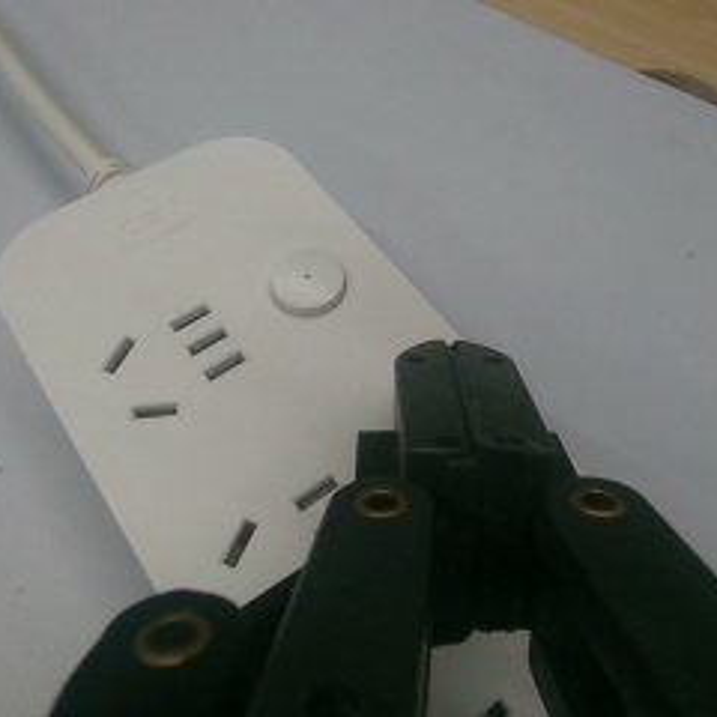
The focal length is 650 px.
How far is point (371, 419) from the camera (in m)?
0.11
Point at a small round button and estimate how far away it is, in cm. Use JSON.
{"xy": [309, 276], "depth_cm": 12.3}
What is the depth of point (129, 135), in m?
0.18
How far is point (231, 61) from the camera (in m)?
0.20
